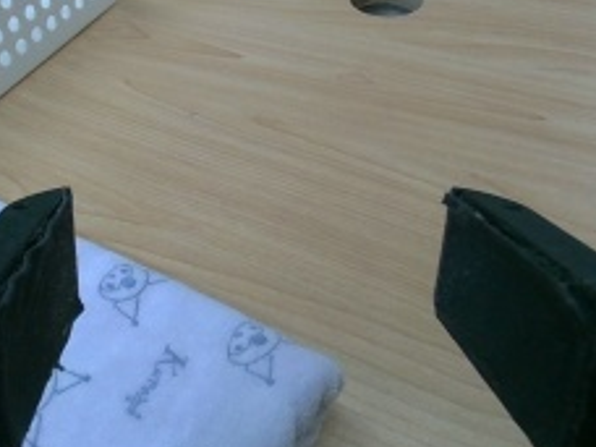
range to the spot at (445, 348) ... 8.9 inches.
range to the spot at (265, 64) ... 13.8 inches.
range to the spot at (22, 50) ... 12.9 inches.
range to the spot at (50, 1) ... 13.1 inches.
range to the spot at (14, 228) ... 3.1 inches.
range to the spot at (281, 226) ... 10.4 inches.
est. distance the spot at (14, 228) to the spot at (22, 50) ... 11.9 inches.
